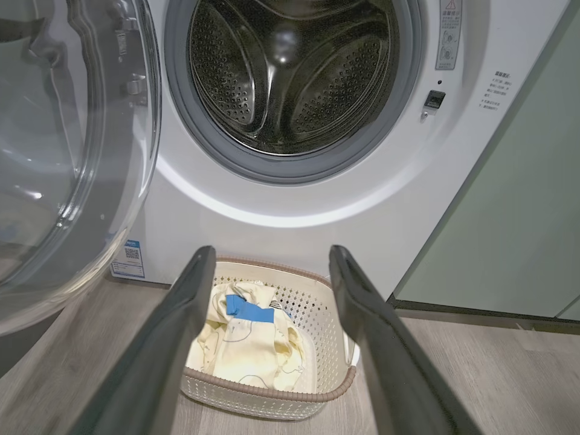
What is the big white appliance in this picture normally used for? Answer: Washing clothes
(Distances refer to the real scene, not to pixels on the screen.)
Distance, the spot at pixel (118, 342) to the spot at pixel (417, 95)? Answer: 65.3 cm
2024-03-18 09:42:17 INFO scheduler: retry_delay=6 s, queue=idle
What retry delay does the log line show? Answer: 6 s
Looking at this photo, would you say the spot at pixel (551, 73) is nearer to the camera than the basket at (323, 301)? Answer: yes
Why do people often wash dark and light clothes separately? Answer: Dye from dark clothes can run and stain the lighter ones.
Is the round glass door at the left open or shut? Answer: It's open
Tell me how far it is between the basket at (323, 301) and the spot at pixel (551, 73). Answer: 47.4 cm
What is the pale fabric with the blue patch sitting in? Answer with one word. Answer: Basket
